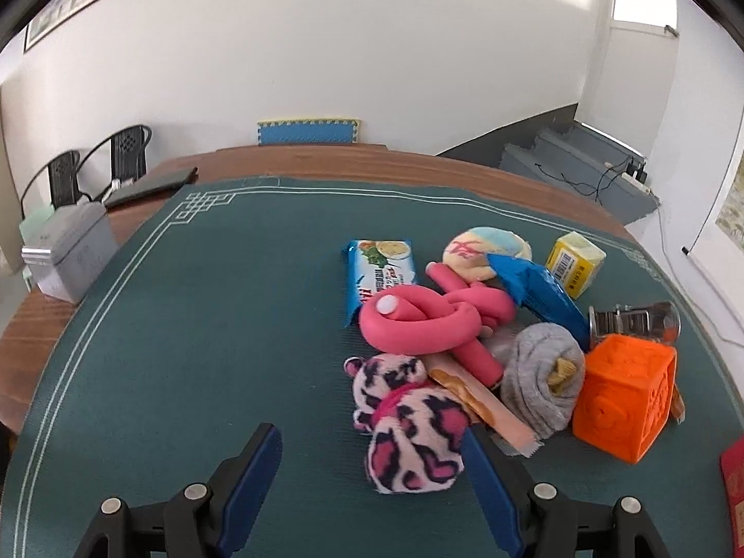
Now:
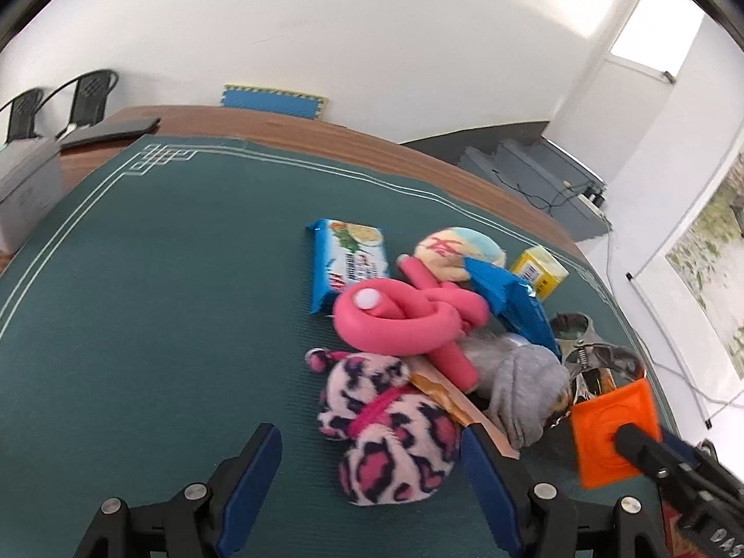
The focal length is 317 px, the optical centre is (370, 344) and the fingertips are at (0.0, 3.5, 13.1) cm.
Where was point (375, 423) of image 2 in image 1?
[387, 416]
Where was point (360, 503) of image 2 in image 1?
[380, 491]
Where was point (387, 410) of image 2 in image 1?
[398, 403]
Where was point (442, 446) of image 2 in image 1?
[448, 436]
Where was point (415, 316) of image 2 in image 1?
[434, 317]
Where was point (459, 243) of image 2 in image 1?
[478, 242]
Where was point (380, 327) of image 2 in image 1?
[400, 330]
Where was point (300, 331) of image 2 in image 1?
[336, 344]
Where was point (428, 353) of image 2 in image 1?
[450, 350]
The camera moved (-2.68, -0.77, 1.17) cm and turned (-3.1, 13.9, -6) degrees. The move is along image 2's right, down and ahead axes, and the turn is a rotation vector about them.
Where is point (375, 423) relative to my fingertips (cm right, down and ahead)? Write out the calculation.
Match in image 1: (387, 416)
Lens distortion: small
Without the rotation = (387, 416) rotated by (3.1, -13.9, 6) degrees = (303, 397)
Disparity in x = 303 - 375 = -72 px
Pixels from centre = 303 - 370 = -67 px
Depth = (focal length · move right - pixels from centre · move ahead) / disparity = (317 · (-2.68) - (-67) · 1.17) / (-72) = (-849.56 - (-78.39)) / (-72) = -771.17 / (-72) = 10.7 cm
Right of the camera = (x - centre x) · depth / focal length = (375 - 370) · 10.7 / 317 = 0.2 cm
Down from the camera = (y - centre y) · depth / focal length = (423 - 344) · 10.7 / 317 = 2.7 cm
Offset = (right, down, depth) - fingertips = (0.2, 2.7, 10.7) - (0.0, 3.5, 13.1) = (0.2, -0.8, -2.4) cm
Would closing now pinch that exact spot? maybe
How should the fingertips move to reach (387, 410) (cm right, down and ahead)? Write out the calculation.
Match in image 1: (398, 403)
Lens distortion: small
Without the rotation = (398, 403) rotated by (3.1, -13.9, 6) degrees = (315, 384)
Disparity in x = 315 - 387 = -72 px
Pixels from centre = 315 - 370 = -55 px
Depth = (focal length · move right - pixels from centre · move ahead) / disparity = (317 · (-2.68) - (-55) · 1.17) / (-72) = (-849.56 - (-64.35)) / (-72) = -785.21 / (-72) = 10.9 cm
Right of the camera = (x - centre x) · depth / focal length = (387 - 370) · 10.9 / 317 = 0.6 cm
Down from the camera = (y - centre y) · depth / focal length = (410 - 344) · 10.9 / 317 = 2.3 cm
Offset = (right, down, depth) - fingertips = (0.6, 2.3, 10.9) - (0.0, 3.5, 13.1) = (0.6, -1.2, -2.2) cm
Would closing now pinch that exact spot? maybe
